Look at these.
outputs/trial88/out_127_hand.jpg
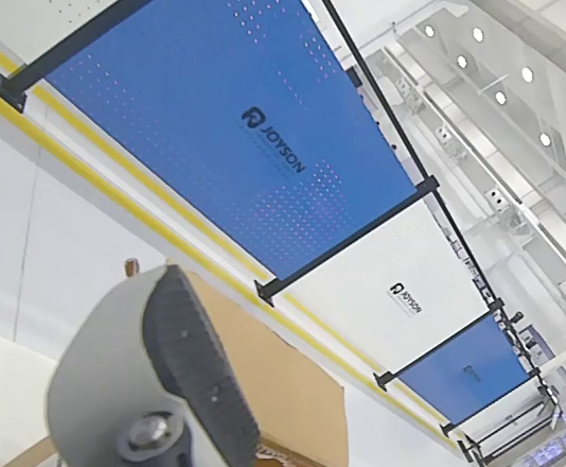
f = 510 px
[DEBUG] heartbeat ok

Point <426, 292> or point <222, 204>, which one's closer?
point <222, 204>

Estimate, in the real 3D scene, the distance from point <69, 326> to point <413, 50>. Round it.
7.5 meters

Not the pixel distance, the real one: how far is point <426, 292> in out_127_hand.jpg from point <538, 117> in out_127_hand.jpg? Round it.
5.0 meters

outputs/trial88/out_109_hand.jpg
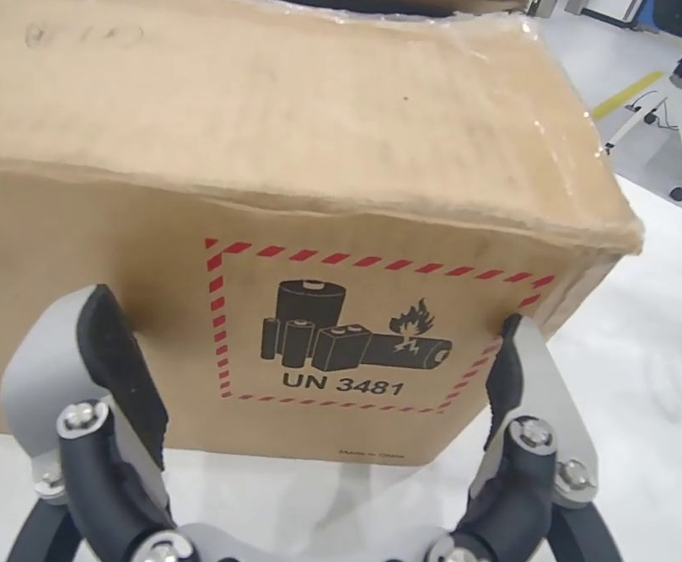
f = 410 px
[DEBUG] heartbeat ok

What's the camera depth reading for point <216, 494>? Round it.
0.2 meters

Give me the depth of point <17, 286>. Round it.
0.1 meters

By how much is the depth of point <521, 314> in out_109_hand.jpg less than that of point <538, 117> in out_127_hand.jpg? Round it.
6.8 meters

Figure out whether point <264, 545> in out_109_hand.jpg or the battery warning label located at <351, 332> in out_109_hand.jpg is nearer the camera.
the battery warning label located at <351, 332> in out_109_hand.jpg

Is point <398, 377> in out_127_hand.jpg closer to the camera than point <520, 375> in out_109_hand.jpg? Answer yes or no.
no

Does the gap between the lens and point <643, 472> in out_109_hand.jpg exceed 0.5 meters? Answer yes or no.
no

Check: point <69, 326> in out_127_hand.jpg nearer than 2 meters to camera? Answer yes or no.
yes

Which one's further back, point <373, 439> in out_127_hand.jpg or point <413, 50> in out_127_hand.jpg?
point <413, 50> in out_127_hand.jpg

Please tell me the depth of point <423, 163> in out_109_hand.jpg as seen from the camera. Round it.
0.1 meters

